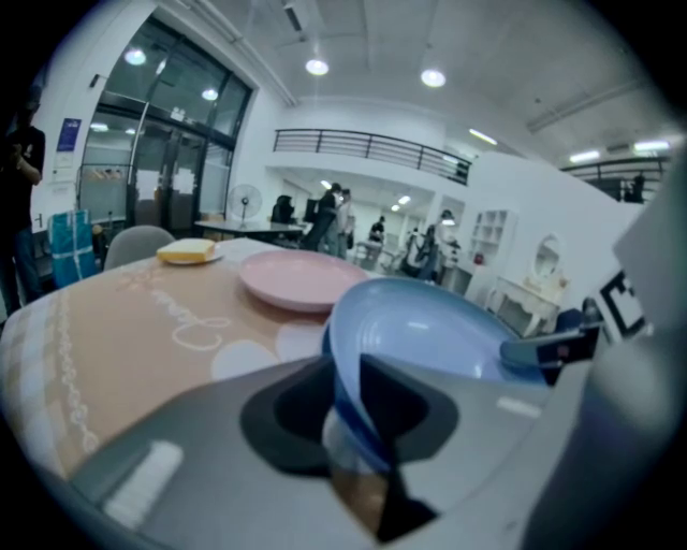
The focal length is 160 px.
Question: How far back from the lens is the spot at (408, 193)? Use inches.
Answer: 182.3 in

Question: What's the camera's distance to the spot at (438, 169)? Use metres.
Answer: 3.750 m

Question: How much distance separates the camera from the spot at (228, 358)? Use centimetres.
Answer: 12.3 cm

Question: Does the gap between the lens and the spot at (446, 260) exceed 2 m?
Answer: Yep

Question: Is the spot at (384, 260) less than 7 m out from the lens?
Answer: Yep

